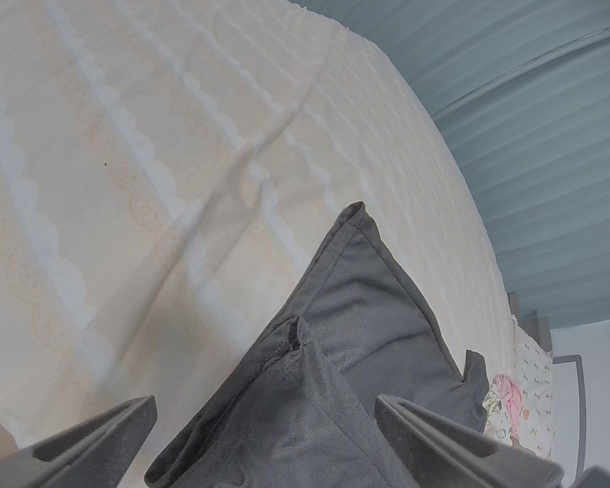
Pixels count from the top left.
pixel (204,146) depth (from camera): 16.4 cm
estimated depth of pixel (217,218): 13.8 cm
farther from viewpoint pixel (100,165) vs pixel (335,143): pixel (335,143)
